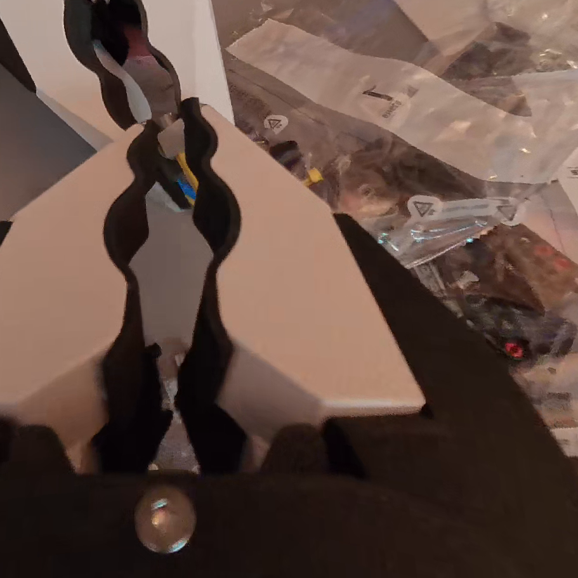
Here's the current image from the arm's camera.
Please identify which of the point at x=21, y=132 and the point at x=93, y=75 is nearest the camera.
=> the point at x=93, y=75
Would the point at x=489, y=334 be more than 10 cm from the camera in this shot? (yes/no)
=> yes
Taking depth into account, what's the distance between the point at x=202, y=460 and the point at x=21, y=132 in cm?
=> 21.6 cm
